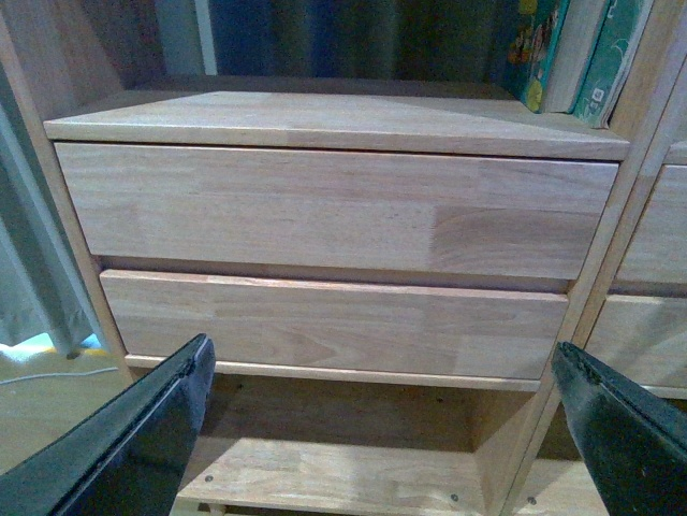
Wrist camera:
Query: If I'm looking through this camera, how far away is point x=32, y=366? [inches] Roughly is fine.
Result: 47 in
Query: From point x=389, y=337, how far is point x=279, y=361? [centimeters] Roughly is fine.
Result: 15 cm
